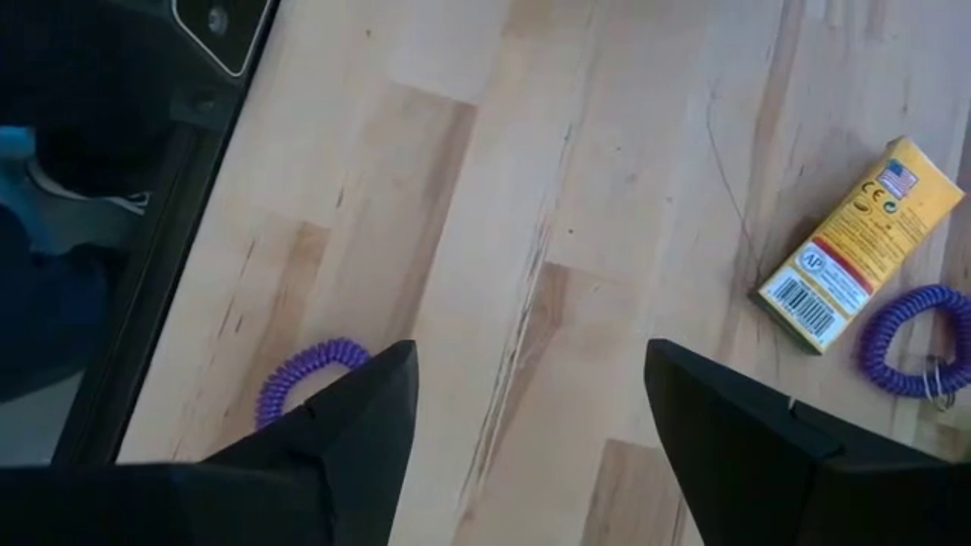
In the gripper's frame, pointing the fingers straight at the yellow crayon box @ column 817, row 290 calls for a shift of 0.12 m to the right and 0.02 m down.
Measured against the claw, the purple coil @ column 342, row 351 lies left.
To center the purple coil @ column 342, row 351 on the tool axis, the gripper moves 0.07 m to the left and 0.04 m down.
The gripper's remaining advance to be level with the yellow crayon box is 0.09 m.
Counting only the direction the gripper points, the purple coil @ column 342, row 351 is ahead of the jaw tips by 0.07 m.
